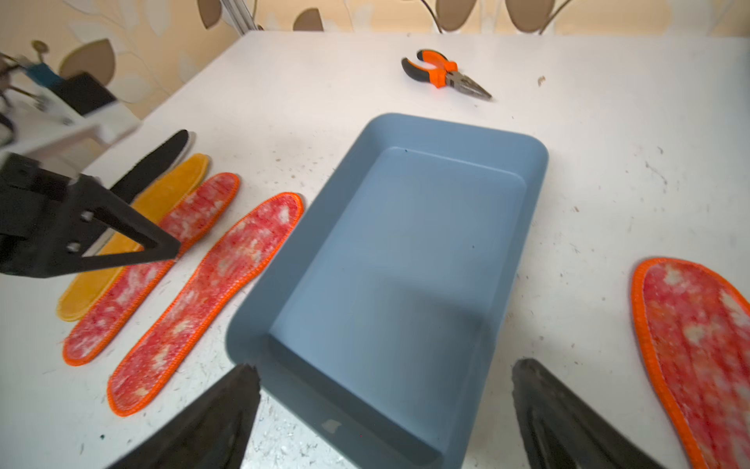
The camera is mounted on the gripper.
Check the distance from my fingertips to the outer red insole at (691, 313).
about 229 millimeters
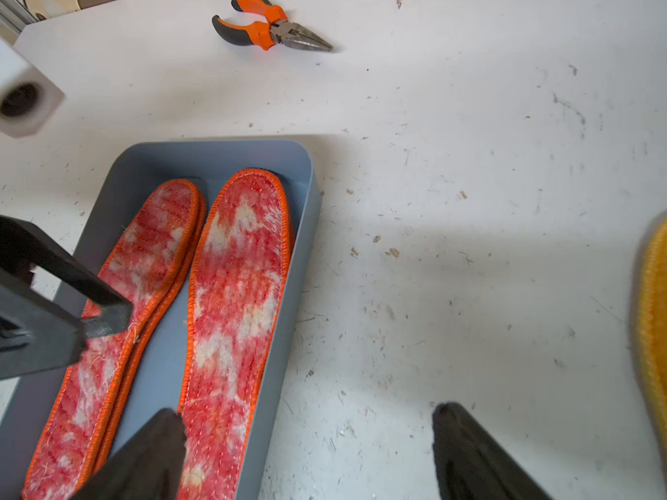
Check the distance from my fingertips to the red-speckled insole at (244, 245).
about 144 millimeters
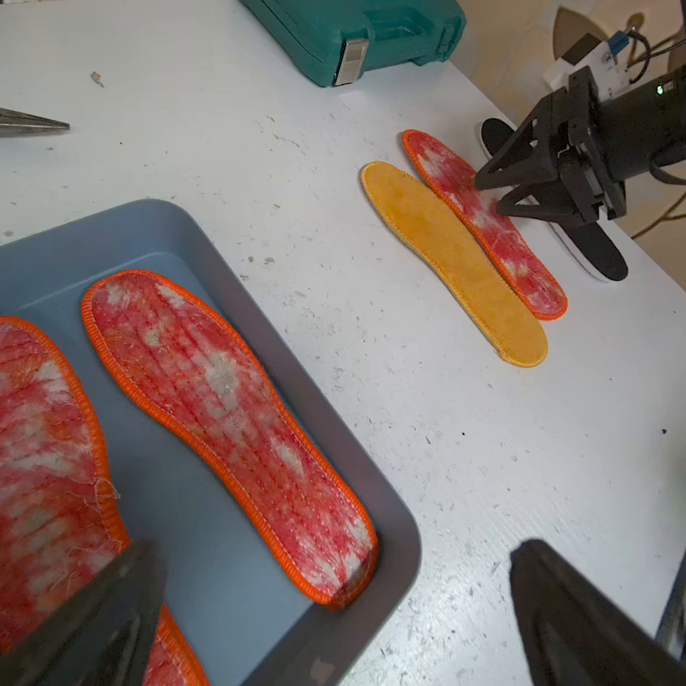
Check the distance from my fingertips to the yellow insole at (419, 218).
about 324 millimeters
